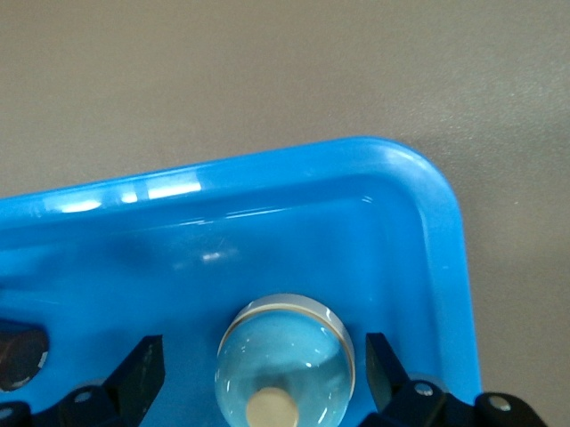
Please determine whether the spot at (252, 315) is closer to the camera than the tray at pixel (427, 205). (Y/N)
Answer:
N
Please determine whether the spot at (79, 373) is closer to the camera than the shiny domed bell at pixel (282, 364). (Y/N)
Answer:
N
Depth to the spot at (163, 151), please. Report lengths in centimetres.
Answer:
About 17.0 centimetres
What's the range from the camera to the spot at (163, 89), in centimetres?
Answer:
About 16.8 centimetres
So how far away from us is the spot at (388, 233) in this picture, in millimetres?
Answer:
About 154 millimetres
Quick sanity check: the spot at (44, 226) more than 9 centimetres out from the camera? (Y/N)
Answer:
Y
